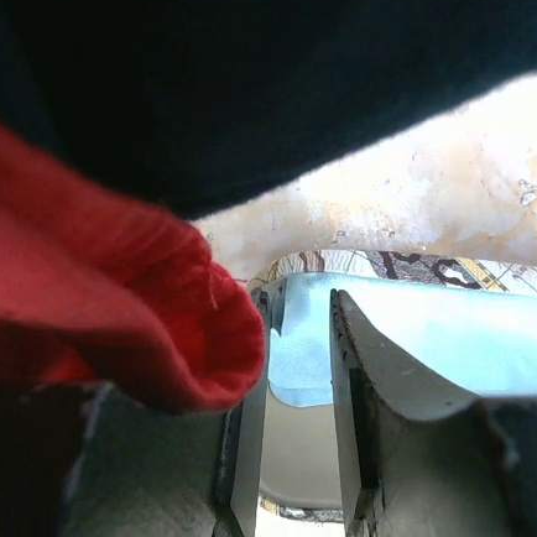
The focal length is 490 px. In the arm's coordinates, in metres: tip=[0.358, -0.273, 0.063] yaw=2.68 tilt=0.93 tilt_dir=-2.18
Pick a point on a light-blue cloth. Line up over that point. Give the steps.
Light-blue cloth: pixel (495, 344)
Going straight down, the gripper lands at: (293, 300)
Error right in the image ≈ 0.087 m
Error up in the image ≈ -0.022 m
Image right, in the arm's axes = (cos(yaw), sin(yaw)) = (cos(2.68), sin(2.68)) = (-0.895, 0.445)
Image up, in the arm's axes = (-sin(yaw), cos(yaw)) = (-0.445, -0.895)
Move = error right × image right + error up × image up = 0.087 × (-0.895, 0.445) + (-0.022) × (-0.445, -0.895) = (-0.068, 0.058) m
Target = tip + move = (0.358, -0.273) + (-0.068, 0.058) = (0.290, -0.215) m
Length of the move = √((-0.068)² + 0.058²) = 0.089 m
Already lined up (within 0.02 m)? 0.089 ≥ 0.02, so no
